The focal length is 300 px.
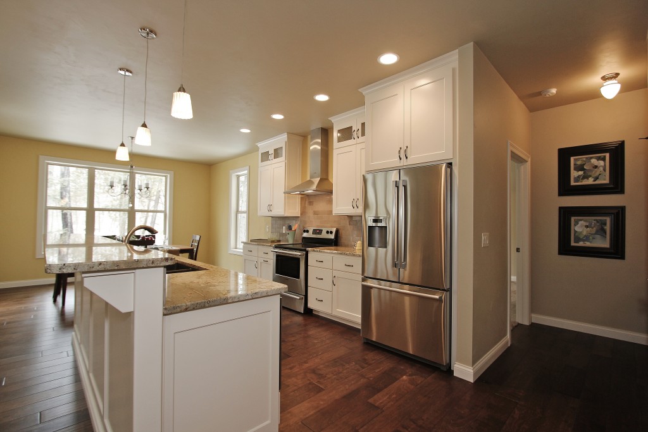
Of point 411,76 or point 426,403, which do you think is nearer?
point 426,403

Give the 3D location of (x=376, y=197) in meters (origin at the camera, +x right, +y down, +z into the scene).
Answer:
(0.51, -0.18, 2.90)

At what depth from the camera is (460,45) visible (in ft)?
7.81

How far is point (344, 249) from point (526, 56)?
259 centimetres

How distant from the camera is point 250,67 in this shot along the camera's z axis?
2.76m

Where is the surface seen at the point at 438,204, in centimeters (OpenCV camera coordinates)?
(94, -9, 247)

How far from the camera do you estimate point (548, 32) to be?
2.18 meters

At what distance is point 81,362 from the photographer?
2.40 m

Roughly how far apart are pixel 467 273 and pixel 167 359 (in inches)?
83.8

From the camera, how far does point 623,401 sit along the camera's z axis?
81.8 inches

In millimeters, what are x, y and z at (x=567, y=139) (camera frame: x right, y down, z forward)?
(2819, -887, 3484)

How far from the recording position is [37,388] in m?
2.20

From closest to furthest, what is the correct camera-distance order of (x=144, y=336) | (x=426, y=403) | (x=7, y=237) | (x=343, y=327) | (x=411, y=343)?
(x=144, y=336) → (x=426, y=403) → (x=411, y=343) → (x=343, y=327) → (x=7, y=237)

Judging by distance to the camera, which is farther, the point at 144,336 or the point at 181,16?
the point at 181,16

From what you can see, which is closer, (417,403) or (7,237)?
(417,403)

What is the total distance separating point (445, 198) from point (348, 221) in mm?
1907

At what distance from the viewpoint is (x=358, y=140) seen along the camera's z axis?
3686 millimetres

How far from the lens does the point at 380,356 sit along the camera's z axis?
2760 mm

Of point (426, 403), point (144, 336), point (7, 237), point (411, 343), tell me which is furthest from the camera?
point (7, 237)

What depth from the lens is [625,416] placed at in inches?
75.5

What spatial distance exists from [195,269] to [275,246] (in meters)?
2.24

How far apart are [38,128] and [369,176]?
529cm

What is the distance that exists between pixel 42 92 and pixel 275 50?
2904 millimetres
